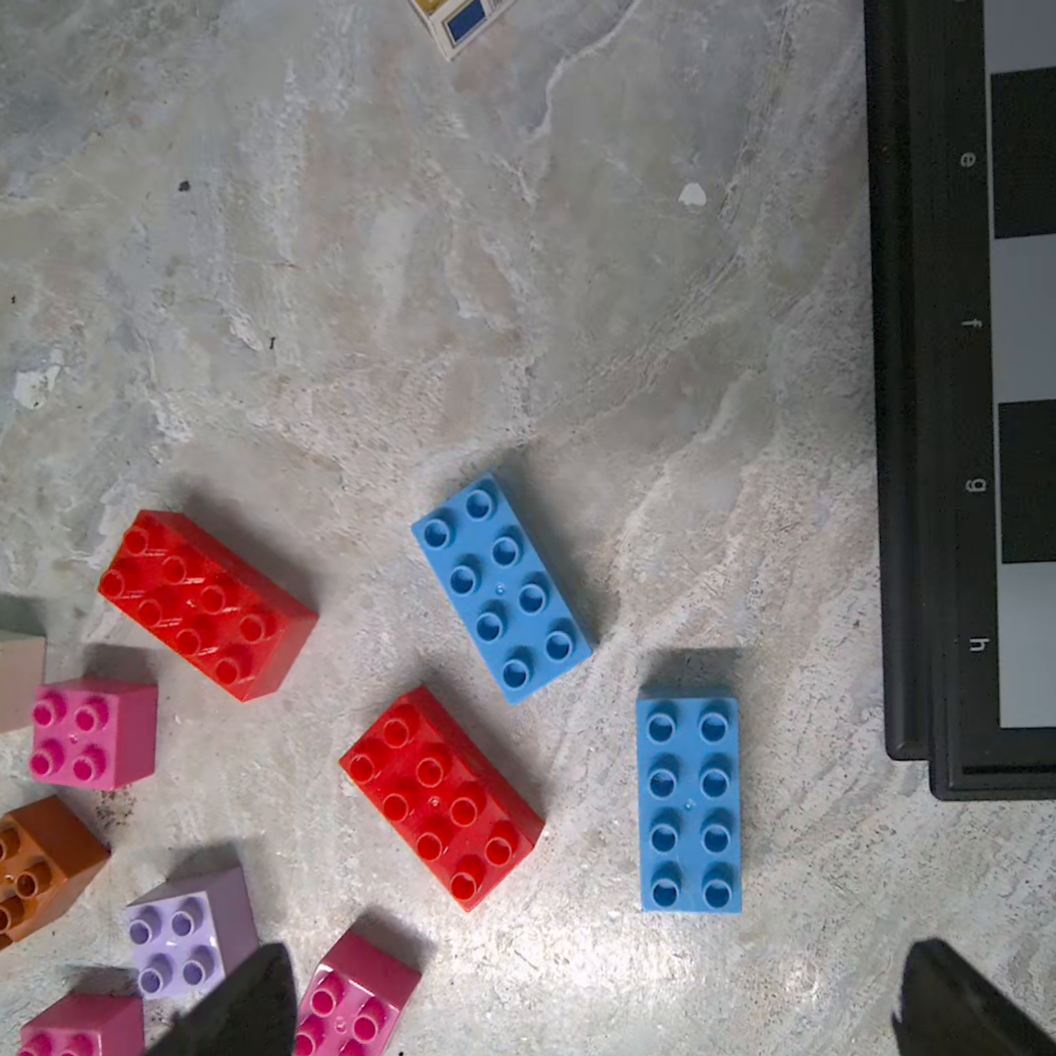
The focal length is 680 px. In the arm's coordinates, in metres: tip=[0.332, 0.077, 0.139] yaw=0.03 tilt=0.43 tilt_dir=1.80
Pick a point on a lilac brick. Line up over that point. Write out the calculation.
Lilac brick: pixel (192, 923)
Going straight down, the gripper lands at: (626, 735)
Offset right in the image ~ -0.145 m
Offset up in the image ~ -0.060 m
Image right, in the arm's axes = (cos(yaw), sin(yaw)) = (cos(0.03), sin(0.03)) = (1.000, 0.030)
Image up, in the arm's axes = (-sin(yaw), cos(yaw)) = (-0.030, 1.000)
Move = offset right * image right + offset up * image up = -0.145 * (1.000, 0.030) + (-0.060) * (-0.030, 1.000) = (-0.143, -0.064) m
New position = tip + move = (0.332, 0.077) + (-0.143, -0.064) = (0.189, 0.013) m
Distance to move = sqrt((-0.143)**2 + (-0.064)**2) = 0.157 m
Already lined up (within 0.02 m)? 0.157 >= 0.02, so no
